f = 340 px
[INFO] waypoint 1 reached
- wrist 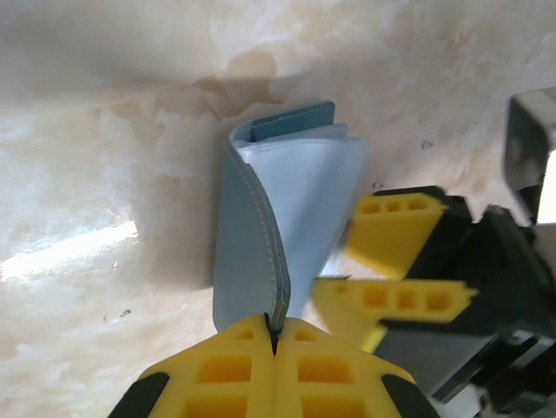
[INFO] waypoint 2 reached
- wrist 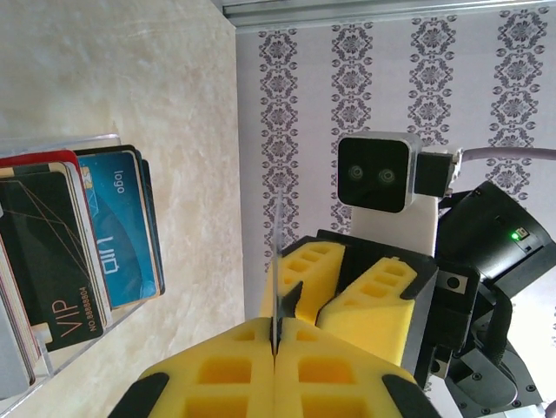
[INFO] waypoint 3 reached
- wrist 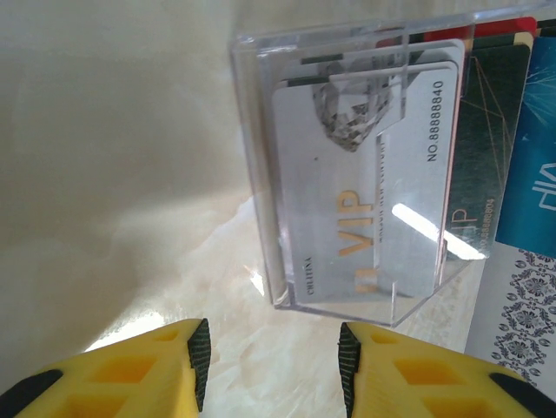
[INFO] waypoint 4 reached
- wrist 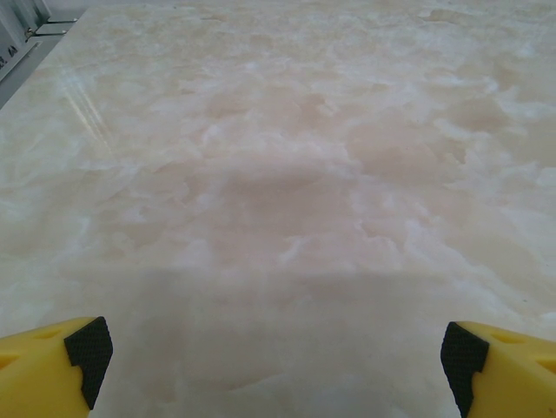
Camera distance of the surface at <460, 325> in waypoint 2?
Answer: 6.8 inches
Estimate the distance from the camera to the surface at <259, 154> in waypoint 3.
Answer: 4.8 inches
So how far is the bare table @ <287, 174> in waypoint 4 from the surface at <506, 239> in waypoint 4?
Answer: 4.7 inches
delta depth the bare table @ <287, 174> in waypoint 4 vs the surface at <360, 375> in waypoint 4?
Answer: 2.7 inches
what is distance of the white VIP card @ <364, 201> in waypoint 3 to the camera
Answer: 4.7 inches
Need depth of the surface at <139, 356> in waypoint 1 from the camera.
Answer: 7.6 inches
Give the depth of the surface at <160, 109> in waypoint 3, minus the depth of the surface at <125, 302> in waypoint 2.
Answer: -4.1 inches
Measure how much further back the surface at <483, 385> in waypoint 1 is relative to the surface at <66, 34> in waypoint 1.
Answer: 1.0 inches
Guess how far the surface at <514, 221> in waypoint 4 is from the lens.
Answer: 6.9 inches
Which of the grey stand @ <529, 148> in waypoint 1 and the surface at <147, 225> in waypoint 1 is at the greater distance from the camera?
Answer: the surface at <147, 225> in waypoint 1
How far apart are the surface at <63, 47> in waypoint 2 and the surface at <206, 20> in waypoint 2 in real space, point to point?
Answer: 11.7 inches
